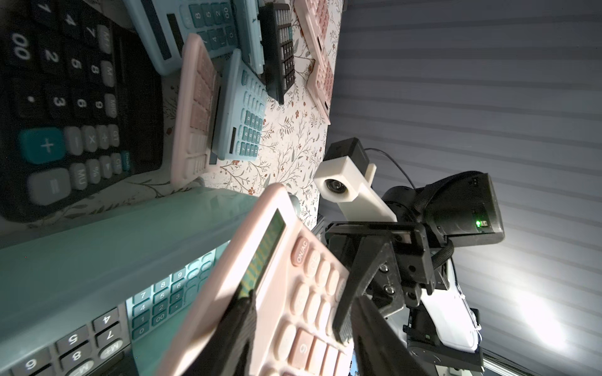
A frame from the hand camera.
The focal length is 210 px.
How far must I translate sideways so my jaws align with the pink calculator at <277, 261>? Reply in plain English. The left-right offset of the pink calculator at <277, 261> with respect to the end effector is 0.5 in to the left.
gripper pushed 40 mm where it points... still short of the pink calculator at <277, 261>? No
